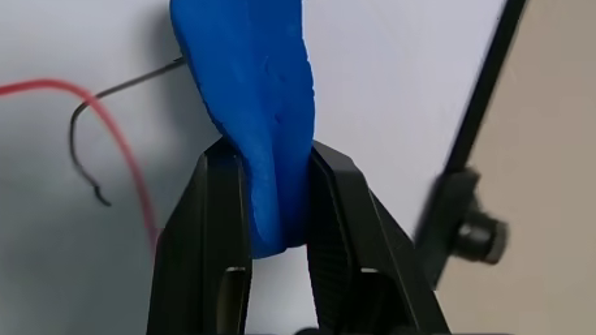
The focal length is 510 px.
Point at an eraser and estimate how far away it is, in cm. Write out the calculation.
Pixel: (250, 90)
Edge pixels: (213, 121), (314, 94)
Span in the image = √((314 - 213)² + (121 - 94)²) = 105 px
Real span ≈ 2.5 cm
Distance from the camera = focal length × real span / span in the image = 510 × 2.5 / 105 = 12.1 cm
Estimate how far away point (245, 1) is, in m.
0.126
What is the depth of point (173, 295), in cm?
8.0
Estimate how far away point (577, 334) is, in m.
0.168
